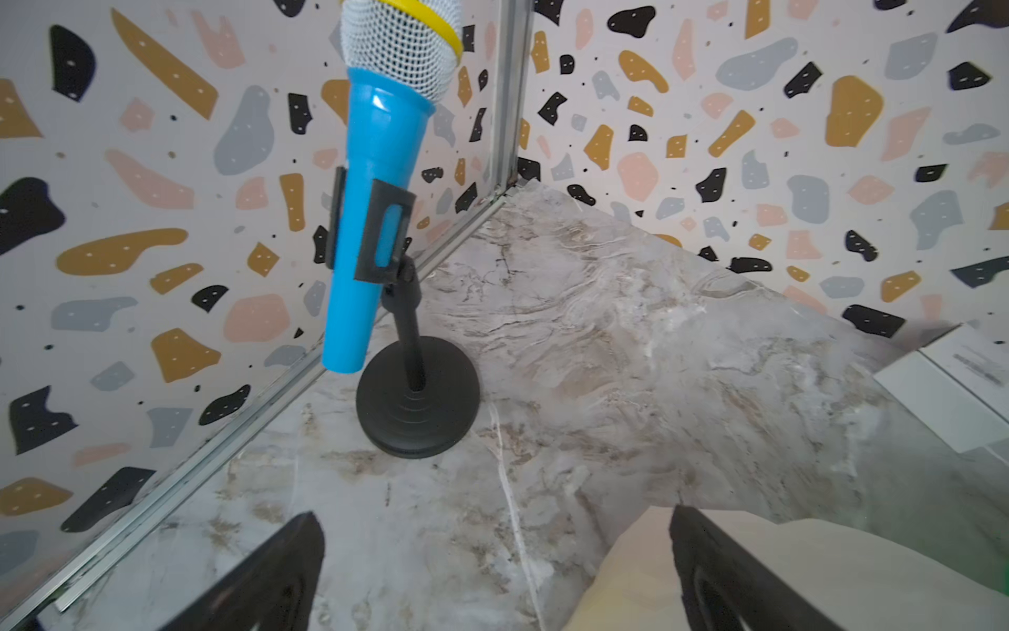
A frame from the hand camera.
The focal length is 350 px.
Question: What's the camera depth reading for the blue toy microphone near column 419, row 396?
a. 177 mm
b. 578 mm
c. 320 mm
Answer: c. 320 mm

